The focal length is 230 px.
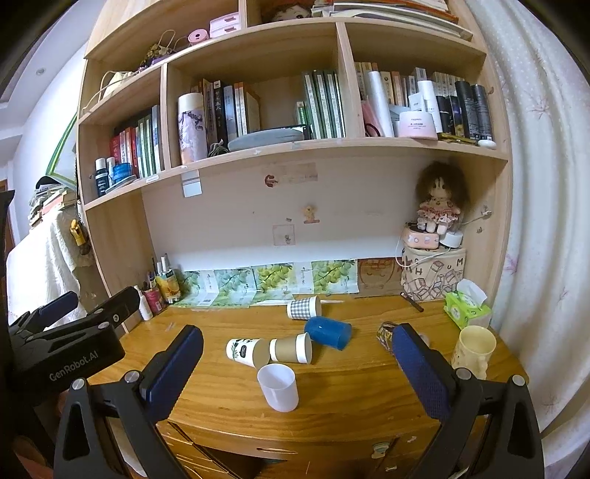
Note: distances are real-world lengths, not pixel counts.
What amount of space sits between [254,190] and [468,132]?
25.01 inches

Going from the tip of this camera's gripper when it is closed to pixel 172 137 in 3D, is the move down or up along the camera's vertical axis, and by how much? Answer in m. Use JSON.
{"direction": "up", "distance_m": 0.302}

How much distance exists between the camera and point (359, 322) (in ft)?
1.933

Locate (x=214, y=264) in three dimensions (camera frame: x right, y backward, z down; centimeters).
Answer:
(-30.8, -79.6, 1.3)

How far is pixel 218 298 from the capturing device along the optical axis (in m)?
0.795

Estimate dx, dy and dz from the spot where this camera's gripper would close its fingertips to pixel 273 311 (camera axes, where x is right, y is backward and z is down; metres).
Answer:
(-0.079, -0.562, 0.121)

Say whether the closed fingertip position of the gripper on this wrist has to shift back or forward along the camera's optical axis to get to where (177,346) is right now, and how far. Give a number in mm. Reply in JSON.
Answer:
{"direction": "back", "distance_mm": 41}

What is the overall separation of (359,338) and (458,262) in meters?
0.380

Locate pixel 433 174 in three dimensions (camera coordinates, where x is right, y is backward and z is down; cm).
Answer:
(40.6, -56.2, -25.7)

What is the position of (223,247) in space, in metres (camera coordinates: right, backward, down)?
(-0.263, -0.770, -0.045)

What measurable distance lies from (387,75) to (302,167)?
37.6 cm

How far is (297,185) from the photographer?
2.211ft

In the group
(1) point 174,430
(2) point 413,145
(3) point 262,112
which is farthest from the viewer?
(3) point 262,112

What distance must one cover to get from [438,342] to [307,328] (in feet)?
1.091

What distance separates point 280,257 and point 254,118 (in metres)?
0.453

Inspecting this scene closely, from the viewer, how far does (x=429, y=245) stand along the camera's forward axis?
58.8cm

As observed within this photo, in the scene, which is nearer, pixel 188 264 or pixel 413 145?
pixel 413 145

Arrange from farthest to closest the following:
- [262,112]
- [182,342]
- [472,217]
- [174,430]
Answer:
[262,112] > [472,217] > [174,430] > [182,342]

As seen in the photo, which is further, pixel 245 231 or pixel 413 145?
pixel 245 231

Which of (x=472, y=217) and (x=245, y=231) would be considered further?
(x=245, y=231)

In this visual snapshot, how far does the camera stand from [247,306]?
733mm

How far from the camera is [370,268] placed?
2.460 ft

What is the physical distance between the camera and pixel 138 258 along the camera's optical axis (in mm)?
699

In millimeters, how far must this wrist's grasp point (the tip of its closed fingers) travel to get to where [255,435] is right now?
335

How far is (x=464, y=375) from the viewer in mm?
65

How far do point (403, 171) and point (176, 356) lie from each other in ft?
2.409

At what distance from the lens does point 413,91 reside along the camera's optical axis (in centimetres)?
40.3
